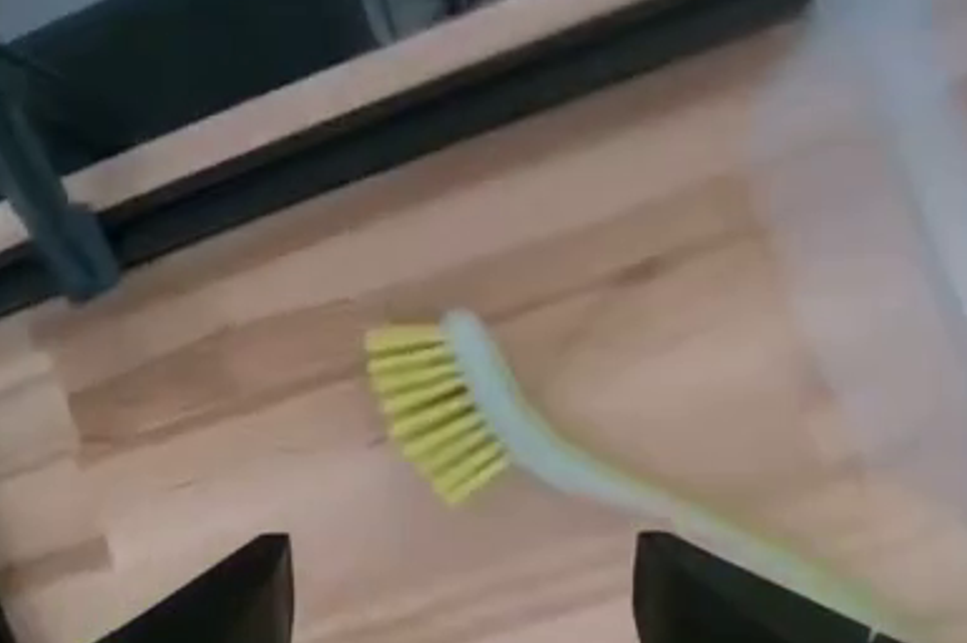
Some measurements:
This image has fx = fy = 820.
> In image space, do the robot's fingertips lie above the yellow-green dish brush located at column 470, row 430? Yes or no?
no
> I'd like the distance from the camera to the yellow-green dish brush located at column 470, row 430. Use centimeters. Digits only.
27.7
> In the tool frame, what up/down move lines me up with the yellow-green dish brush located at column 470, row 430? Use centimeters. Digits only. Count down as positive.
3.8
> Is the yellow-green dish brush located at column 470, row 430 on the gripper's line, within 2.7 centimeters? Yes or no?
no
